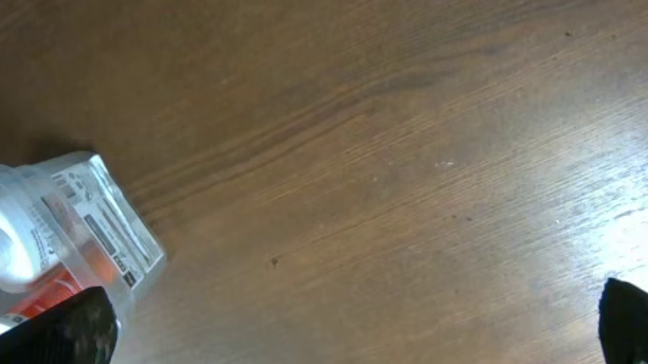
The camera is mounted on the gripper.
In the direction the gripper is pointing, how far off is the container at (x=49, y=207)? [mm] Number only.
162
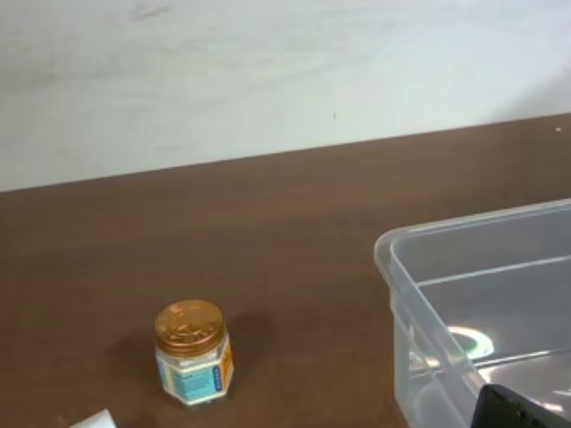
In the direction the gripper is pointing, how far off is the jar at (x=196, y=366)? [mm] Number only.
170
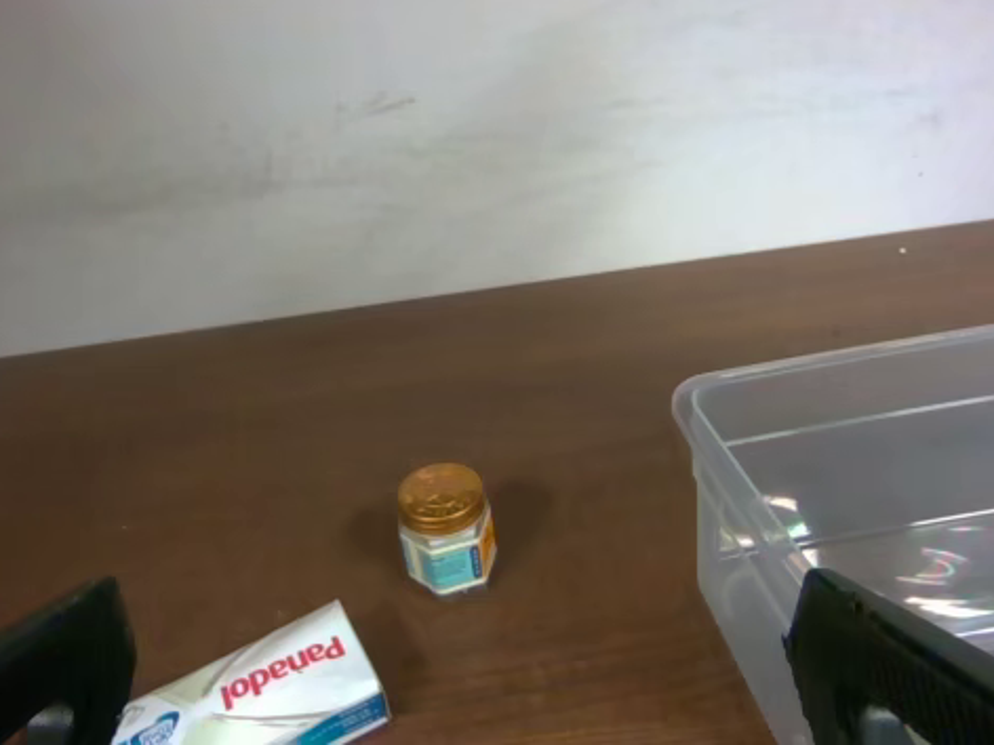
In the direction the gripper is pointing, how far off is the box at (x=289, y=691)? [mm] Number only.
108
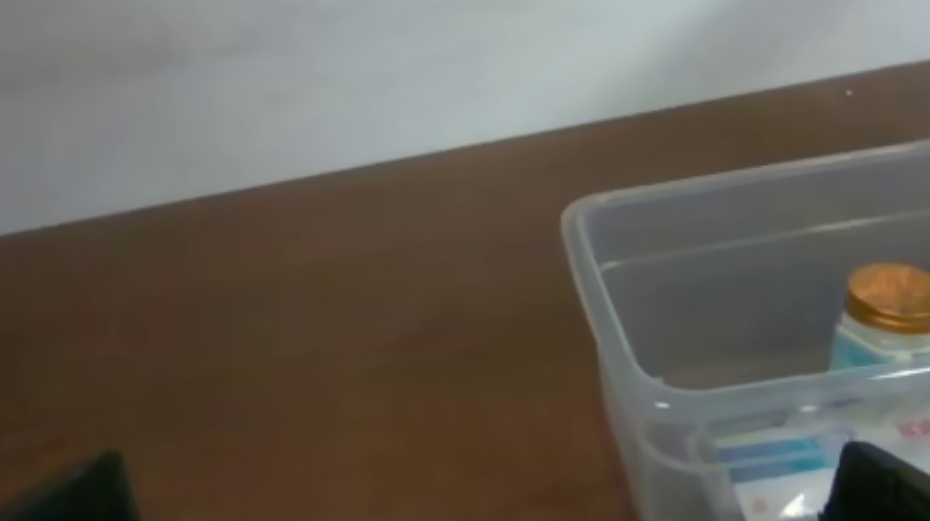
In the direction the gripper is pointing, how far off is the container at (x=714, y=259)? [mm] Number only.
218
